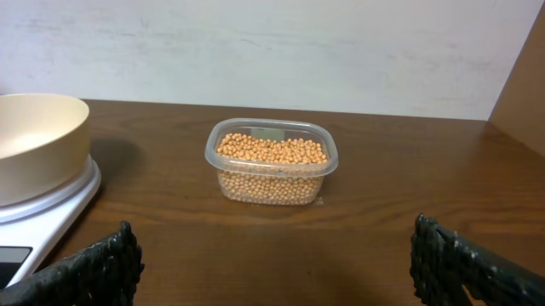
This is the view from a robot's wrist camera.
**Question:** From the camera, how far is the scale seen at [37, 219] in m?
**Answer:** 0.278m

**Question:** How far do I need to slide sideways to line up with the scale seen at [37, 219] in m?
**Answer:** 0.237m left

